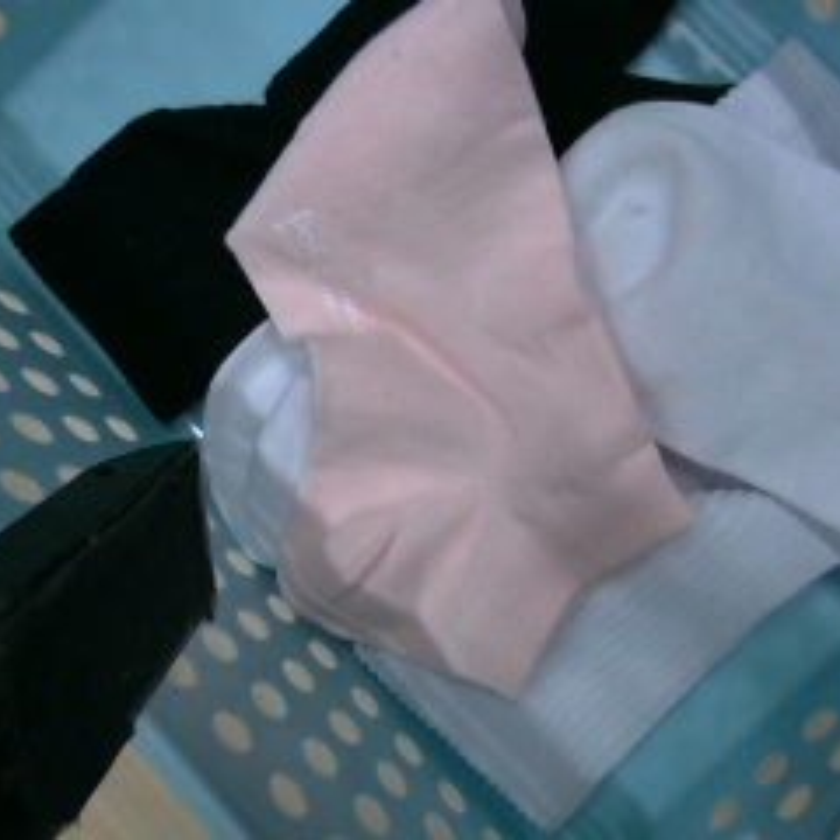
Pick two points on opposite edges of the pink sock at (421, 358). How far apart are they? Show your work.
Actual size ~ 13.9 cm
Opposite edges: (330, 89), (527, 672)
Size in pixels = sqrt((527 - 330)**2 + (672 - 89)**2) = 615 px
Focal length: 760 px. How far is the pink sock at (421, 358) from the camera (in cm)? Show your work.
Depth = focal length * actual size / size in pixels = 760 * 13.9 / 615 = 17.2 cm
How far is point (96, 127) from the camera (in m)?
0.213
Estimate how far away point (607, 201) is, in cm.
17.7
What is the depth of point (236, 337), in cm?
20.0
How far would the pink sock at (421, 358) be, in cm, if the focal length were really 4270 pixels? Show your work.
Depth = focal length * actual size / size in pixels = 4270 * 13.9 / 615 = 96.5 cm
